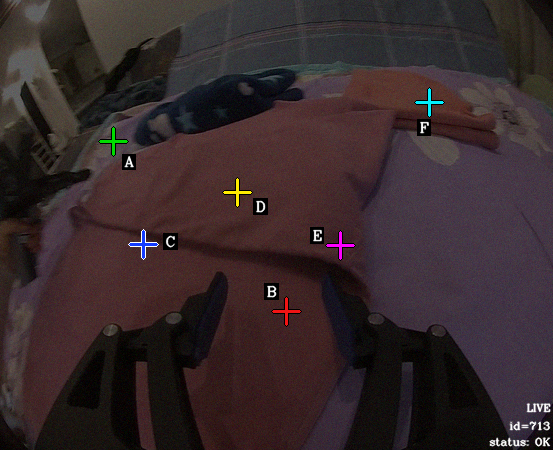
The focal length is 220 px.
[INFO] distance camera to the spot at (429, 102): 7.2 inches
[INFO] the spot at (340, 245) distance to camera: 4.9 inches
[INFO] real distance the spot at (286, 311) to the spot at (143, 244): 6.0 inches
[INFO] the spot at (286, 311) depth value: 4.5 inches
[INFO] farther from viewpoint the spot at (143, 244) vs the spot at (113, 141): the spot at (113, 141)
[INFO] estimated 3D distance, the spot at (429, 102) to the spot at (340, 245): 8.5 inches
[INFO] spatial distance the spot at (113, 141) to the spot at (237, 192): 25.7 inches
